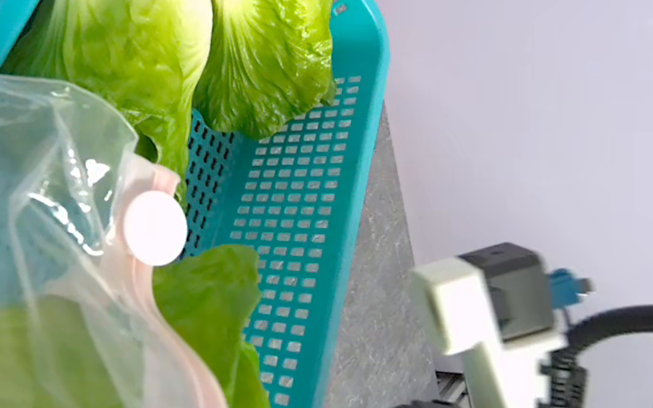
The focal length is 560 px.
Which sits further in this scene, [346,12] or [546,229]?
[546,229]

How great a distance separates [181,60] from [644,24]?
503 mm

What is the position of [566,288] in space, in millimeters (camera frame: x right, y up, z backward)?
(86, -29, -232)

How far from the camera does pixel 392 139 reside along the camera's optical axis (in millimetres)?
754

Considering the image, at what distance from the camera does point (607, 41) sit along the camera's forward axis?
2.078 ft

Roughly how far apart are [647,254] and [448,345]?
53.3 cm

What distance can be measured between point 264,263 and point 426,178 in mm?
386

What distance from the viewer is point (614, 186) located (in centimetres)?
65.8

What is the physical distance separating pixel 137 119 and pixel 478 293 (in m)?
0.174

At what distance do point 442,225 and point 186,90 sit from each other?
1.641ft

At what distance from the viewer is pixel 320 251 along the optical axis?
1.295ft

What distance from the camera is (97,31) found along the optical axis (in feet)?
0.872

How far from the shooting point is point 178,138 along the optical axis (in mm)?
301

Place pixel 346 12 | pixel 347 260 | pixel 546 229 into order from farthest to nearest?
pixel 546 229, pixel 346 12, pixel 347 260

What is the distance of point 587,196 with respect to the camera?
67.0cm

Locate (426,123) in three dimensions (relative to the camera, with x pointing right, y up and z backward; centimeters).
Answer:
(11.6, 9.4, -73.4)

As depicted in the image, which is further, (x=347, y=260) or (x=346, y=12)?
(x=346, y=12)

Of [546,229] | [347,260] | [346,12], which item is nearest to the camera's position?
[347,260]

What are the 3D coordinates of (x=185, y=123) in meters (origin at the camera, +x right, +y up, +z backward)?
(-0.081, 0.043, -0.307)

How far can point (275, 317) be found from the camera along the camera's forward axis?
380mm

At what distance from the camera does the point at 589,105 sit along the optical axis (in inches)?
25.67

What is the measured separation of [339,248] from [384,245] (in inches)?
11.03
